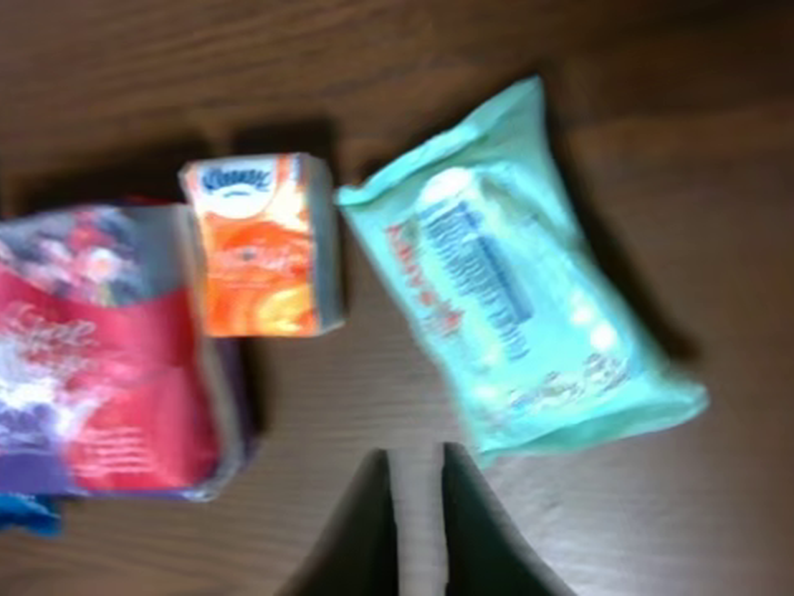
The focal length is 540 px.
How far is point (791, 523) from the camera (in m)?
0.190
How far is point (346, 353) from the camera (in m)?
0.234
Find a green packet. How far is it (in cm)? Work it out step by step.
Position in the image: (564, 381)
Opposite edges: (436, 137), (598, 442)
Size in pixels = √((598 − 436)² + (442 − 137)²) = 345 px
Physical size ≈ 11.8 cm
Depth = focal length × physical size / size in pixels = 540 × 11.8 / 345 = 18.5 cm
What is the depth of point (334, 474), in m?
0.246
